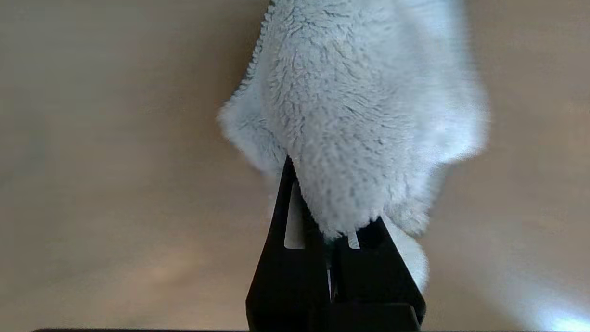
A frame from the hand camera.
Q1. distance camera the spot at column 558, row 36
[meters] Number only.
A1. 0.187

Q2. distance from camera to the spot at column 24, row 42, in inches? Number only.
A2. 5.0

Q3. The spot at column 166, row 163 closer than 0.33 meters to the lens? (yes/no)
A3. Yes.

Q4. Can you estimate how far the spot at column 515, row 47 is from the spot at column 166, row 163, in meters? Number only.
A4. 0.209

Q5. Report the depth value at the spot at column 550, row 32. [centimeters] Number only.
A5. 18.5

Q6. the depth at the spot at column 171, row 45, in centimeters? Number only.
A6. 14.2

